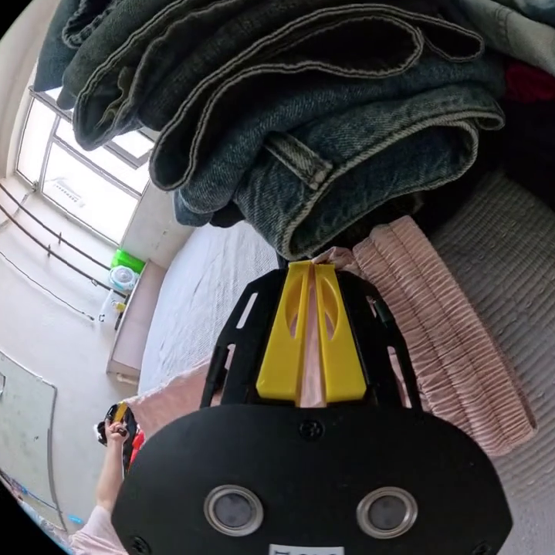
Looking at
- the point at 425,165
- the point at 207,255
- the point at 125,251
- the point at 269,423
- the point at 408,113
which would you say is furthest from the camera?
the point at 125,251

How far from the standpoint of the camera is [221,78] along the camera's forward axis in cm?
6.2

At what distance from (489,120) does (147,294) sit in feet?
7.273

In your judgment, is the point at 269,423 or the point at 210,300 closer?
the point at 269,423

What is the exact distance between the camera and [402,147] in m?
0.091

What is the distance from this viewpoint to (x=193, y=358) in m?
0.635

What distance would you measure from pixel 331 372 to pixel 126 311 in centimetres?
200.6

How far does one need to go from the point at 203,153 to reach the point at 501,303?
24.5cm

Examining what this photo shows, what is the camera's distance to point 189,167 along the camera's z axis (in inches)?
3.55

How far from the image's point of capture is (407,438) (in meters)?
0.039

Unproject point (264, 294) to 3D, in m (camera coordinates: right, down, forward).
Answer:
(-0.006, 0.007, 0.095)

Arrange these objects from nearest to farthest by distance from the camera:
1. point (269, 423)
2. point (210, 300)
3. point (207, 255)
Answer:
point (269, 423)
point (210, 300)
point (207, 255)

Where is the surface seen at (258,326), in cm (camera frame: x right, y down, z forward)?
(-0.7, 1.8, 8.3)

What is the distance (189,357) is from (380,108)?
0.766 metres

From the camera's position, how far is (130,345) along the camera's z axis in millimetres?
1447

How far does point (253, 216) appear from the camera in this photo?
4.39 inches

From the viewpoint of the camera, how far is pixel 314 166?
3.31 inches

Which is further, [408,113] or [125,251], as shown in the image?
[125,251]

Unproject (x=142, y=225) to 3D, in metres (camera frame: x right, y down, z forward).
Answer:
(-1.308, -0.460, 1.862)

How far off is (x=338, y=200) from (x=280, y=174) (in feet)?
0.111

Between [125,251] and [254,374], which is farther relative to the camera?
[125,251]

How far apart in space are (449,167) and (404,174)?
3.0 centimetres

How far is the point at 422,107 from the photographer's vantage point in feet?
0.222
